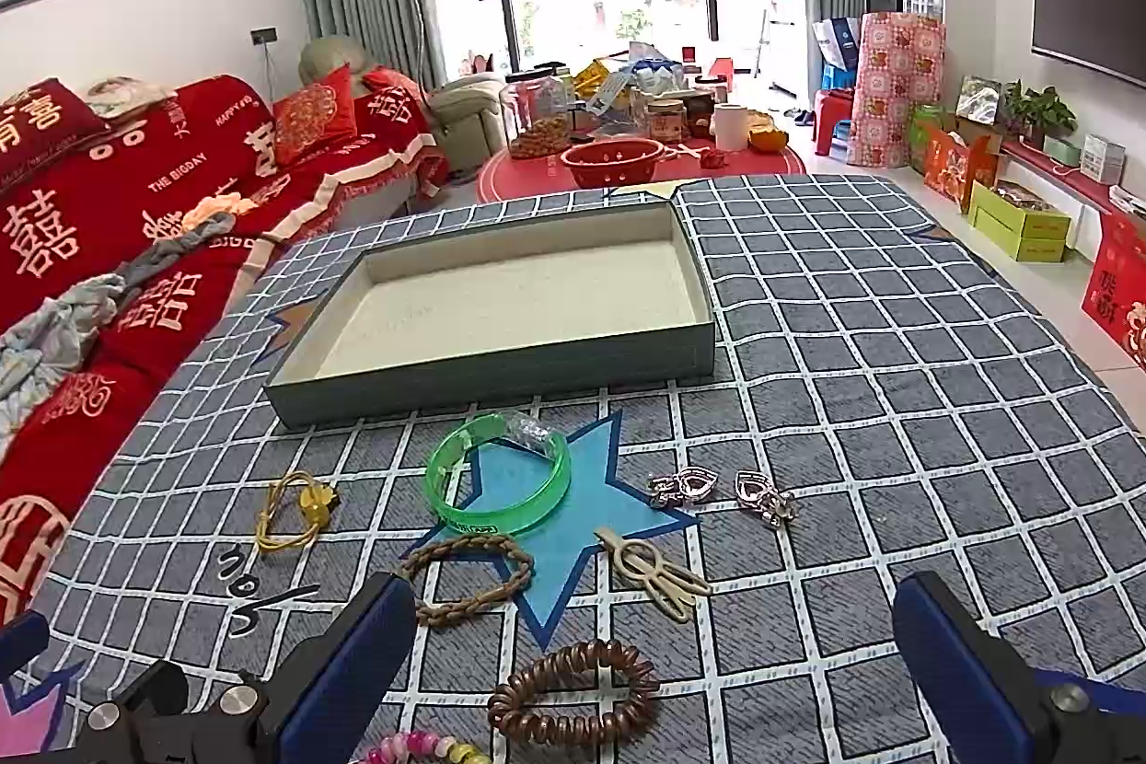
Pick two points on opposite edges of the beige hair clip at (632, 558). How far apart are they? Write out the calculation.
Actual span ~ 5.3 cm
Endpoints: (594, 530), (695, 605)
Span in pixels = sqrt((695 - 594)**2 + (605 - 530)**2) = 126 px
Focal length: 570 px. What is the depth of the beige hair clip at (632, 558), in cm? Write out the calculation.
Depth = focal length * actual span / span in pixels = 570 * 5.3 / 126 = 24.0 cm
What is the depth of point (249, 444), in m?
0.320
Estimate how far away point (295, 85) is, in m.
2.339
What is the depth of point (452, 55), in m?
3.099
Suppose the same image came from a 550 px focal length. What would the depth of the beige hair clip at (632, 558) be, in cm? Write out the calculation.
Depth = focal length * actual span / span in pixels = 550 * 5.3 / 126 = 23.1 cm
